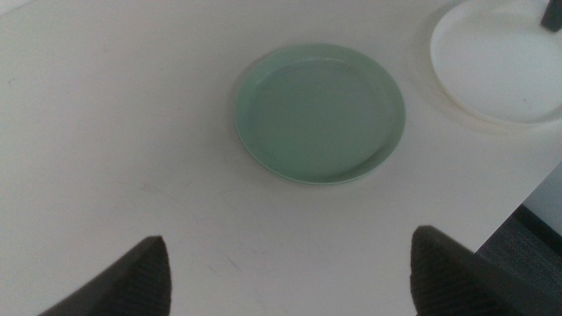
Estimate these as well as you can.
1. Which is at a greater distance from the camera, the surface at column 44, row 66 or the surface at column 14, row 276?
the surface at column 44, row 66
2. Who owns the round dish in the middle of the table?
I can't tell that from a photo.
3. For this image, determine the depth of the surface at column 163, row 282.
11.2 cm
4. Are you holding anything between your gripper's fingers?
No, there's nothing between my fingers.
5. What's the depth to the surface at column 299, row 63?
50.6 cm
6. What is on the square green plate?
The green plate is round, not square, and it's empty.
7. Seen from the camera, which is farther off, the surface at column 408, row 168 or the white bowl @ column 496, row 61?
the white bowl @ column 496, row 61
